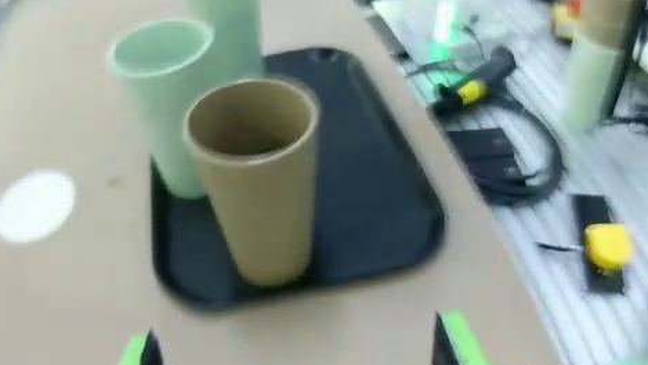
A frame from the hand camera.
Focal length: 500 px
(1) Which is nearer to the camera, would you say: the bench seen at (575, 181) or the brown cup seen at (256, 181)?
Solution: The brown cup
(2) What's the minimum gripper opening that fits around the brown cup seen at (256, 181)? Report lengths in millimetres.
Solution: ~77 millimetres
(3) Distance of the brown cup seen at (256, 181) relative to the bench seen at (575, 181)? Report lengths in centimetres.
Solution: ~55.7 centimetres
